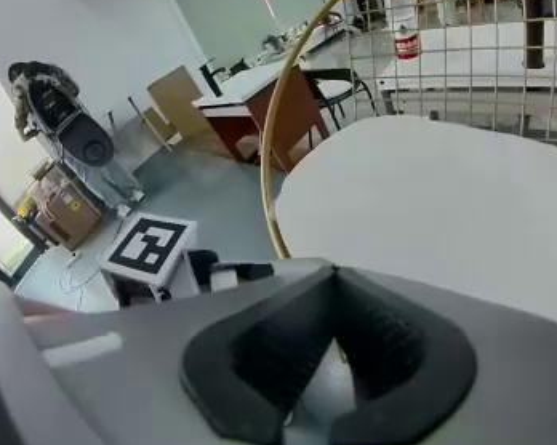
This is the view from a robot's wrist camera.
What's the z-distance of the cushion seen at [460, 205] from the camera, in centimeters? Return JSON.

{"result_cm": 21.0}

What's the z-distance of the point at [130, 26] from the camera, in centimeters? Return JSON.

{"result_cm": 231.5}

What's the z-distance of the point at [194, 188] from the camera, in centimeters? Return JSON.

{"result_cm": 180.9}

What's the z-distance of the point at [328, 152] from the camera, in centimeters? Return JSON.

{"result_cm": 36.5}

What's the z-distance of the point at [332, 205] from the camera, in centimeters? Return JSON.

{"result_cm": 30.6}

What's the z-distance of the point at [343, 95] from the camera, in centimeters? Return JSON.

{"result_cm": 139.2}

